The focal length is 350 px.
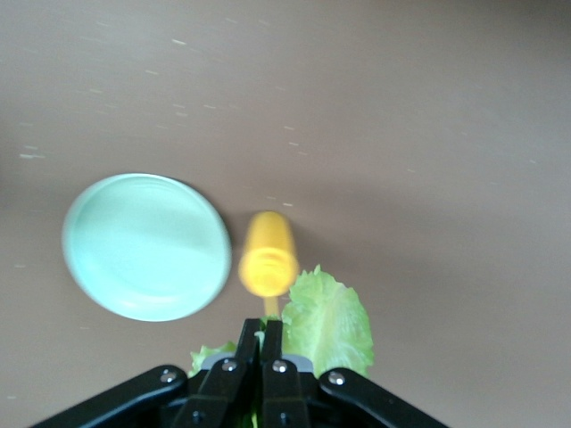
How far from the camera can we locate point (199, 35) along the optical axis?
38.3cm

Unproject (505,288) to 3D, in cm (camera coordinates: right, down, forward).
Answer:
(31.4, 10.5, 49.5)

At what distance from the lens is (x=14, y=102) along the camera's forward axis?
15.55 inches

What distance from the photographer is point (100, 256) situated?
1.457 feet

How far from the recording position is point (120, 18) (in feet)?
1.230

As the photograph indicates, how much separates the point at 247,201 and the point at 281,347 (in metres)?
0.317

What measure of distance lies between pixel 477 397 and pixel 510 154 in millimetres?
389

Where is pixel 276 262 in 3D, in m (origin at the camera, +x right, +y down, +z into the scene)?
(-0.010, 0.042, 0.307)

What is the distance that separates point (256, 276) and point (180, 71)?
0.253 metres

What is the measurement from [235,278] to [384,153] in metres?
0.255

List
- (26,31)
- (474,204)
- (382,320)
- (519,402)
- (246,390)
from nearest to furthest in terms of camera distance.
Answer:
(246,390) < (26,31) < (474,204) < (382,320) < (519,402)

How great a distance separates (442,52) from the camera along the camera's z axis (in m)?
0.399

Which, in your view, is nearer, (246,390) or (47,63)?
(246,390)

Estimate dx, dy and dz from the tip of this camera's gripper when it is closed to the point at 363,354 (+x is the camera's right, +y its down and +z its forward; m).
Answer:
(0.048, 0.008, 0.005)

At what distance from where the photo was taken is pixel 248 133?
1.366 ft

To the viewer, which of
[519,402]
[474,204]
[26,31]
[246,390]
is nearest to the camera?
[246,390]

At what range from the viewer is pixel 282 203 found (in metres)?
0.444

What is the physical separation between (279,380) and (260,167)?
0.340m

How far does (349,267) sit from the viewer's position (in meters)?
0.474

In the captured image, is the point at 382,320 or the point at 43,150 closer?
the point at 43,150

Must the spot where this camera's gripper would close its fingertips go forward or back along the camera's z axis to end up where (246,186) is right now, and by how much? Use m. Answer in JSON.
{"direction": "forward", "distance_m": 0.272}

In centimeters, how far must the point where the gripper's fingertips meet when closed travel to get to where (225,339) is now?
36.6

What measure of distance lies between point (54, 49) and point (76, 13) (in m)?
0.046

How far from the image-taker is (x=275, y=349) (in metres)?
0.131

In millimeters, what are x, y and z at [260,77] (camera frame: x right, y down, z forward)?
(-32, -160, 398)

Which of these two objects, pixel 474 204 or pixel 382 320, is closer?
pixel 474 204

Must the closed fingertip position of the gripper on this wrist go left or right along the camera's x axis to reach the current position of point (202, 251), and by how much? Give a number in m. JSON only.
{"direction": "left", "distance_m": 0.100}
